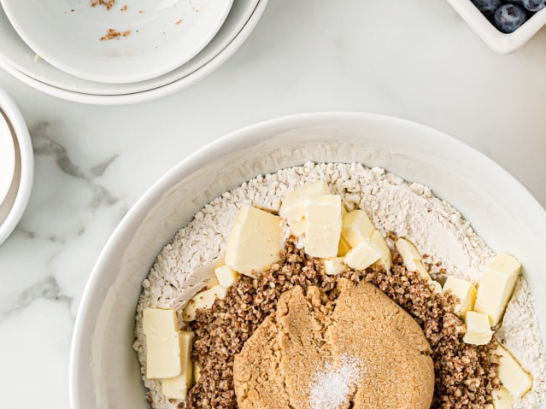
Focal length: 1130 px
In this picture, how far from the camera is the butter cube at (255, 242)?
0.566 m

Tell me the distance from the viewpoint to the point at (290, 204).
0.574 m

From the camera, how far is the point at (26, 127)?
0.581 m

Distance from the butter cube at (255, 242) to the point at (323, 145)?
0.060 m

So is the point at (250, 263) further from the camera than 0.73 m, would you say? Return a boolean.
false

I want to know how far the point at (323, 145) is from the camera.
0.574 m

